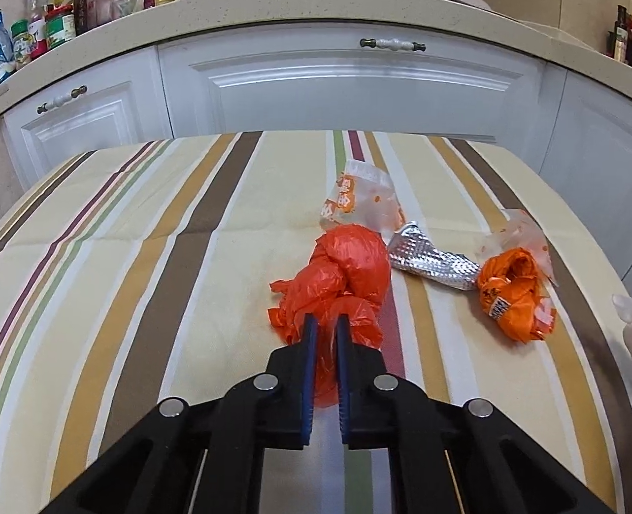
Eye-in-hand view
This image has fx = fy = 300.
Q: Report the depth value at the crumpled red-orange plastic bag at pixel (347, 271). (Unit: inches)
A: Depth: 5.3 inches.
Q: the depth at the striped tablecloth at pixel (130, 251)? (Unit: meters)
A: It's about 0.216 meters away.
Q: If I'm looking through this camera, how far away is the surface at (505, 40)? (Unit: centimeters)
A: Its depth is about 39.5 centimeters.
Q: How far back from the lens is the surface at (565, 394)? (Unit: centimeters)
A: About 11.7 centimeters from the camera.
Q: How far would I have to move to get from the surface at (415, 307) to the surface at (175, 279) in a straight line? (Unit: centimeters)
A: The distance is about 15.9 centimeters.
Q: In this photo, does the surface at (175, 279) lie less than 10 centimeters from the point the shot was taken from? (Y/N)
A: N.
